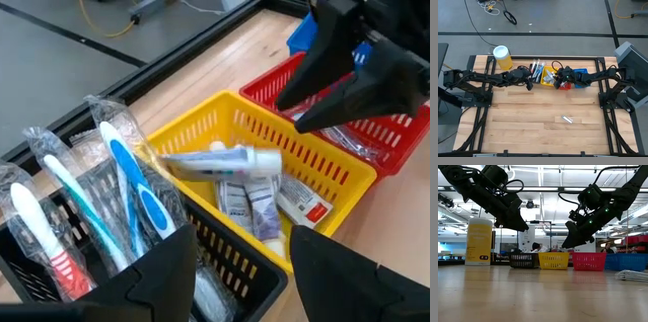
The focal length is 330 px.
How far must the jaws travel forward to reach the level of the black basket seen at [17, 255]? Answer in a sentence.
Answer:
Counting only the direction the gripper points, the black basket seen at [17, 255] is ahead of the jaw tips by 3.4 in.
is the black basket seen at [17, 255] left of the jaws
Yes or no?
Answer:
yes
